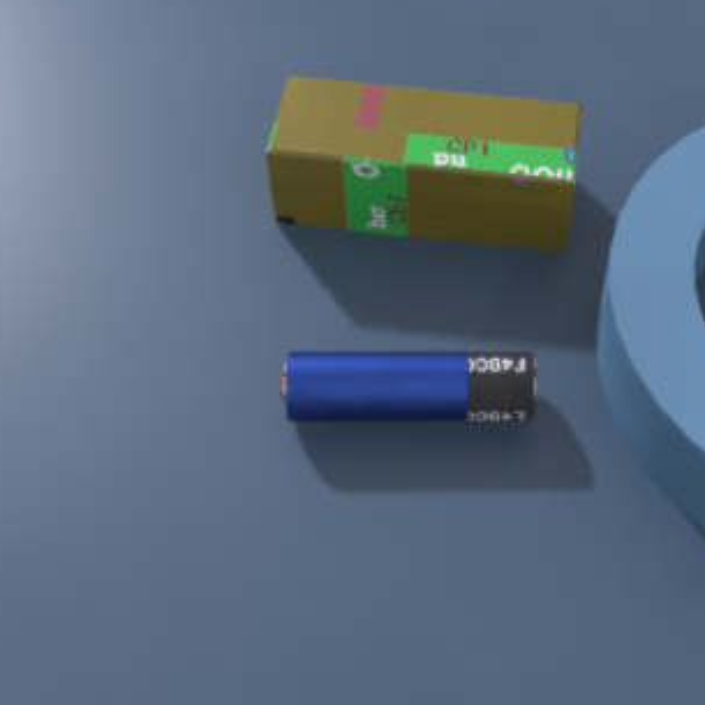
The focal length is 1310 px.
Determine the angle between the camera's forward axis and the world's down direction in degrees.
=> 35 deg
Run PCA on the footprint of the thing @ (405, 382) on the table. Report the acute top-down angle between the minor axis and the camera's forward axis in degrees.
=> 2 deg
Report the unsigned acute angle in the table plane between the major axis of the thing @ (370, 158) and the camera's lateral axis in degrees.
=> 9 deg
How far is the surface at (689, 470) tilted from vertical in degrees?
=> 0 deg
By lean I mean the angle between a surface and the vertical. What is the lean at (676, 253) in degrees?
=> 90 deg
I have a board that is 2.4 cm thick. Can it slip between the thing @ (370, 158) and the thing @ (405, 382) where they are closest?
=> yes
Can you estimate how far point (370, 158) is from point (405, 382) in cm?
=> 5.2 cm
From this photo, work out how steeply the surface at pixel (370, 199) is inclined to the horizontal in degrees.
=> 90 deg
